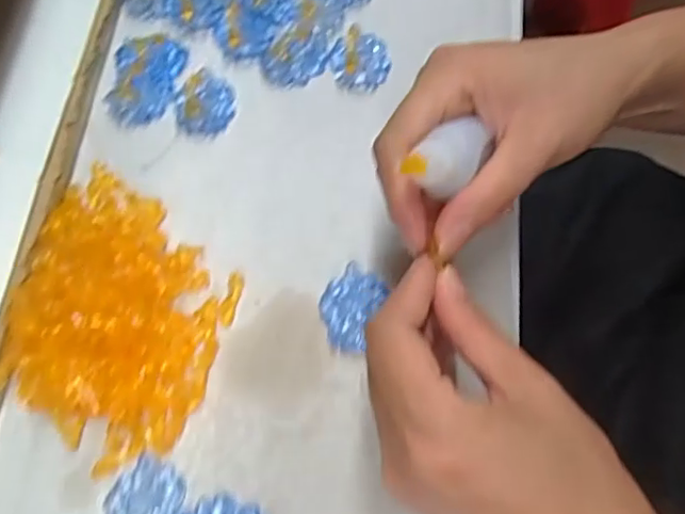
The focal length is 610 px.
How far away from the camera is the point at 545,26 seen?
33.53 inches

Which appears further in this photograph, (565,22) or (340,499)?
(565,22)

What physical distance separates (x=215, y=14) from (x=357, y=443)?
9.60 inches

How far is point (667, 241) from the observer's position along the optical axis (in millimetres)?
345

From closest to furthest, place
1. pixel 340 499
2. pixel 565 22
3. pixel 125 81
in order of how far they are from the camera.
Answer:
pixel 340 499 → pixel 125 81 → pixel 565 22

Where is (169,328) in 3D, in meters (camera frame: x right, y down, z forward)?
(-0.073, 0.031, 0.257)

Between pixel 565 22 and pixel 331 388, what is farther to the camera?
pixel 565 22

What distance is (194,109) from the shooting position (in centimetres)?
31.0

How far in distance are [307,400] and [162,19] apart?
0.226m

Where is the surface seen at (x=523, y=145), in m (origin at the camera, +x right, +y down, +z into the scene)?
(0.065, -0.040, 0.224)

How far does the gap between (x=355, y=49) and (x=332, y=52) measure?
12 millimetres

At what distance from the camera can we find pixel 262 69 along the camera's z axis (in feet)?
1.052

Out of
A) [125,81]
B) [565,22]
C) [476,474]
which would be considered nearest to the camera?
[476,474]

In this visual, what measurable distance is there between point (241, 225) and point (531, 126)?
0.455ft

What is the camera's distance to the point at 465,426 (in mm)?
176

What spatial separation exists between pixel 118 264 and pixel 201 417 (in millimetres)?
76

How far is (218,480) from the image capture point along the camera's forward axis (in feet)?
0.802

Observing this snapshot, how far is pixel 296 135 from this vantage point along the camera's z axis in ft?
1.029

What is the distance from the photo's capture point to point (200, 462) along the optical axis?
247 millimetres

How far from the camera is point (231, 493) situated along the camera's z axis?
0.796ft

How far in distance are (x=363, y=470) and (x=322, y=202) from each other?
125 millimetres

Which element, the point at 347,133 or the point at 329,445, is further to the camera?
the point at 347,133

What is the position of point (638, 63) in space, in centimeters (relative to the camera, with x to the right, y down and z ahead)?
(11.4, -7.4, 23.9)
